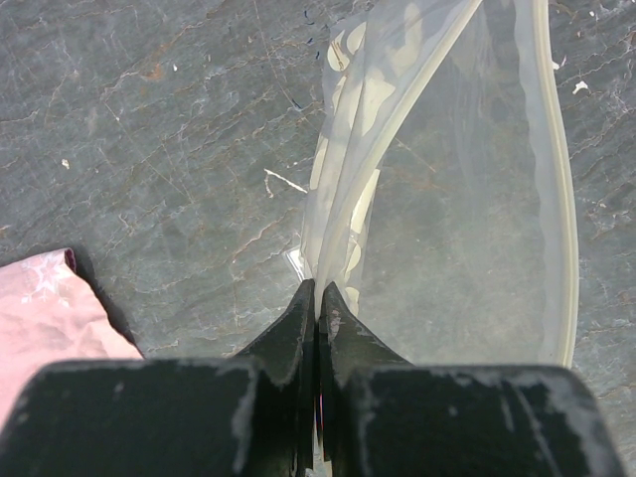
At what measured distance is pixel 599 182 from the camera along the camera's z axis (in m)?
0.294

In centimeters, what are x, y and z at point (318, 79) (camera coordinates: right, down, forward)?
(-0.5, -13.2, 32.1)

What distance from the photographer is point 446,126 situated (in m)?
0.308

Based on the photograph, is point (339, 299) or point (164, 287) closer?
point (339, 299)

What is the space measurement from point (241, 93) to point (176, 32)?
82 millimetres

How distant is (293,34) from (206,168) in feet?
0.446

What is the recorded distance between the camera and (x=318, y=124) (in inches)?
12.79

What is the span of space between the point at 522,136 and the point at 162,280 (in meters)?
0.335

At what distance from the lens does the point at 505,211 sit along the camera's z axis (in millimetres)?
308

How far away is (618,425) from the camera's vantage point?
31.0 cm

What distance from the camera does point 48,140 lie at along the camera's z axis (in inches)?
14.56

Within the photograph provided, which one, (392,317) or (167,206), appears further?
(167,206)

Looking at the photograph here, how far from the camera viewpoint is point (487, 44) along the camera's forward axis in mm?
295

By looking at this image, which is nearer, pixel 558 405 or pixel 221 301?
pixel 558 405

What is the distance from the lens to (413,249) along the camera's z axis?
323mm

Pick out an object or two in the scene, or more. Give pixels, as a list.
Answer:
- clear zip-top bag [447,229]

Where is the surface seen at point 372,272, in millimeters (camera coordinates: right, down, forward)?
(41, 30, 330)

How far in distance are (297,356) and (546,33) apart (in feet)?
1.064
